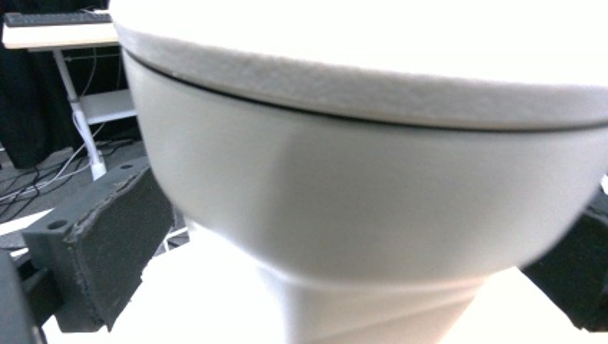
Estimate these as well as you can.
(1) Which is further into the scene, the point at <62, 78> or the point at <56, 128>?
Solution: the point at <56, 128>
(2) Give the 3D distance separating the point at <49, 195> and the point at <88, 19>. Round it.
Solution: 3 ft
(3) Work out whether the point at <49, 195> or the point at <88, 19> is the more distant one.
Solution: the point at <49, 195>
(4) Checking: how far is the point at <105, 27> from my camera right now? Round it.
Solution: 4 ft
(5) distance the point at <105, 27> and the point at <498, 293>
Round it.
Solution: 5 ft
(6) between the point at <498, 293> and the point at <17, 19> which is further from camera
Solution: the point at <17, 19>
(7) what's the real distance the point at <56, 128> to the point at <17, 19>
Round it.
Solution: 2 ft
